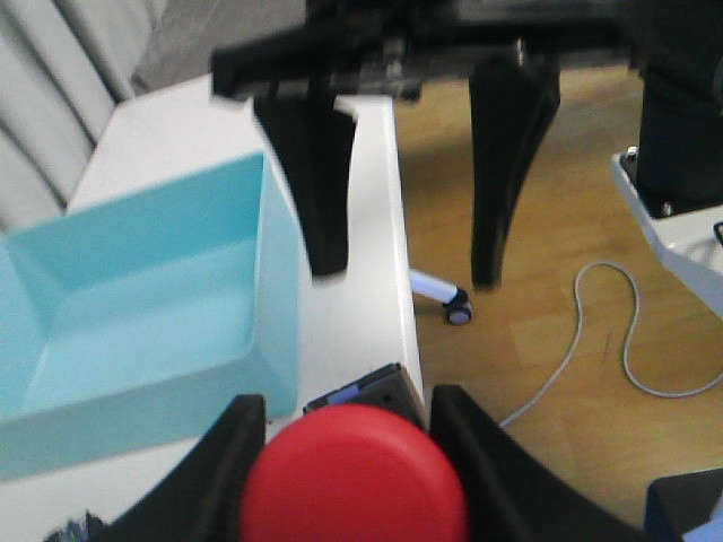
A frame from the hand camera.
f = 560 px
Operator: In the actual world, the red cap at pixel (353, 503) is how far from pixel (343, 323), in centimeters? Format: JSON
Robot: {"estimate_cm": 38.8}
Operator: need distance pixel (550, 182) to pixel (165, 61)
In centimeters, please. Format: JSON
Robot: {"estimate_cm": 107.8}
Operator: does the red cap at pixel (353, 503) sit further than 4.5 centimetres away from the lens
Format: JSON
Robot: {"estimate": true}
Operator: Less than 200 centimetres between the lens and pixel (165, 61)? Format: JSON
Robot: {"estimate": true}
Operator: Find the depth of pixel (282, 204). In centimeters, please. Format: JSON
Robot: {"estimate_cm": 52.6}
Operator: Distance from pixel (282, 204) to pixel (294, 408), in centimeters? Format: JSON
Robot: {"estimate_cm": 19.4}
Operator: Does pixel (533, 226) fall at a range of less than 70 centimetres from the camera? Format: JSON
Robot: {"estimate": false}
